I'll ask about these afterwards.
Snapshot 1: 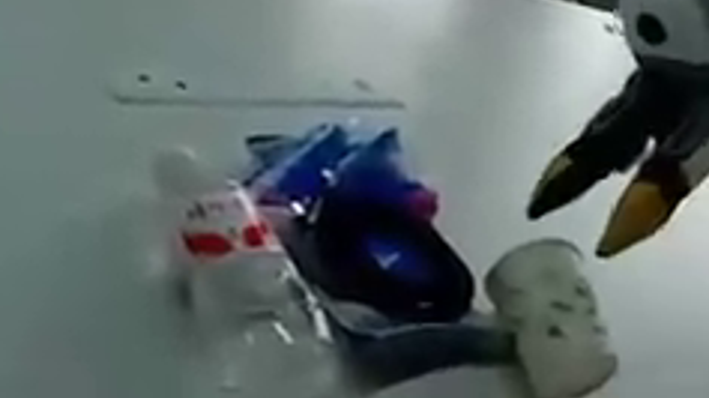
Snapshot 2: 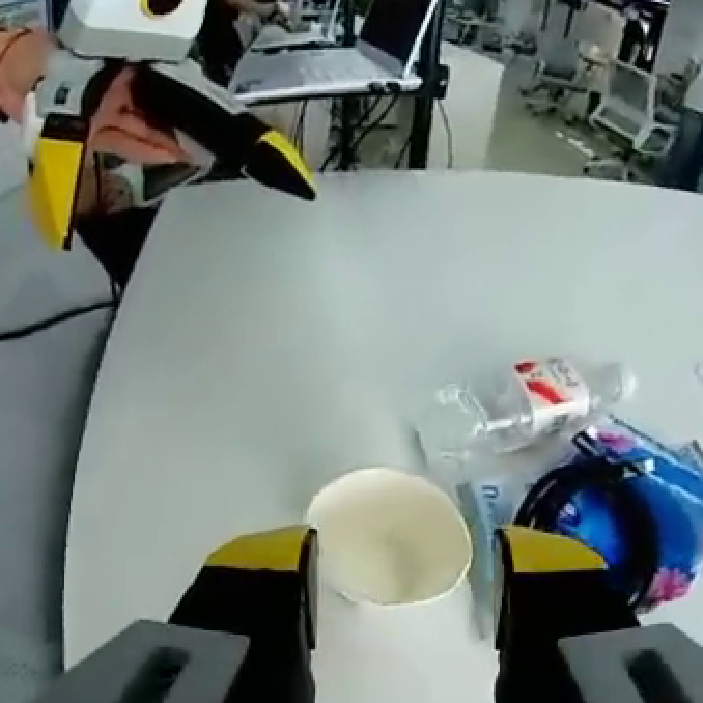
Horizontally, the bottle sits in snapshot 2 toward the right.
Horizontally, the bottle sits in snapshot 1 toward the left.
